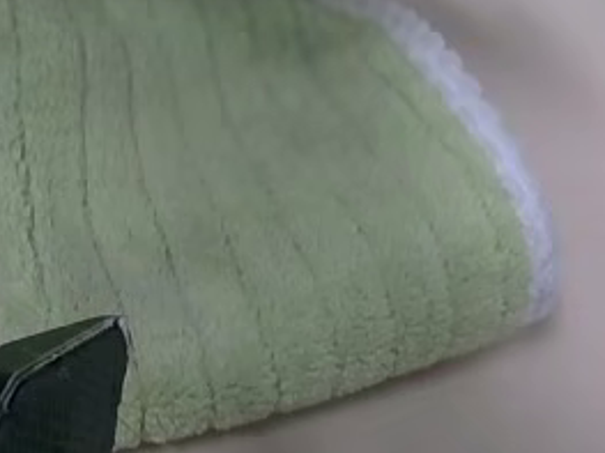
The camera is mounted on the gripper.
camera to the surface at (488,313) distance pls

19.3cm

Report the depth value at the surface at (327,350).

17.7cm

More than 39cm between the camera and the surface at (182,431)? Write 1 for yes and 0 for no.

0

Could you estimate how far the surface at (198,212) is from the camera?

19.3cm

Which object has the greater depth, the surface at (475,385) or the surface at (295,127)?

the surface at (295,127)

Say the depth of the surface at (157,226).

18.8cm

